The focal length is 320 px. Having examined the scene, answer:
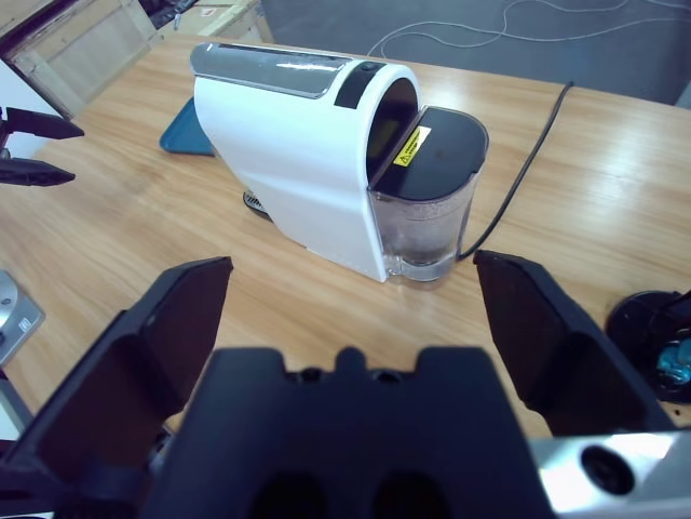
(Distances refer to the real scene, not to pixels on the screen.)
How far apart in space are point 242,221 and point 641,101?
1.995ft

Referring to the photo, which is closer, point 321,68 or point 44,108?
point 321,68

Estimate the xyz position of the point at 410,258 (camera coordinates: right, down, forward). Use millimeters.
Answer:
(58, -16, 328)

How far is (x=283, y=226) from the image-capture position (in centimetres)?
42.7

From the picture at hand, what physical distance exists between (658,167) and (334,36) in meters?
2.36

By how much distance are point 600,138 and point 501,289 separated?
0.47 m

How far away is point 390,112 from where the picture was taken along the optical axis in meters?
0.28

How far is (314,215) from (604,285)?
0.32 meters

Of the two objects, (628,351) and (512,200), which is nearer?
(628,351)

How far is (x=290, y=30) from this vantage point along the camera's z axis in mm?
2328

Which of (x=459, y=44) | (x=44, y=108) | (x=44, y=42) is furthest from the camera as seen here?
(x=459, y=44)

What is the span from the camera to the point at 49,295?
1.671 ft

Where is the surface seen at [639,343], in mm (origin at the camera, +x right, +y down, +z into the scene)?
(272, 65, 300)

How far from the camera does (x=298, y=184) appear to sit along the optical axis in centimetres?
30.0

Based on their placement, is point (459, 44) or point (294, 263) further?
point (459, 44)

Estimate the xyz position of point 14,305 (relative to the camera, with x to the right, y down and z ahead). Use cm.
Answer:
(-53.1, 4.9, 48.5)

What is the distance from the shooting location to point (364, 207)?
26.9cm

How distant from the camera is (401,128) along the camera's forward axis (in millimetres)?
276

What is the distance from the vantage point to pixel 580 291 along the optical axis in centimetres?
34.6

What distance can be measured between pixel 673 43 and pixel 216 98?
93.00 inches

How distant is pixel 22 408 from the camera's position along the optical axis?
424mm

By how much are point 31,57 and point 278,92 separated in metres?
1.08

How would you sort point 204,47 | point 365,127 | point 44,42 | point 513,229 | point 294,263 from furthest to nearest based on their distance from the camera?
point 44,42 → point 294,263 → point 513,229 → point 204,47 → point 365,127
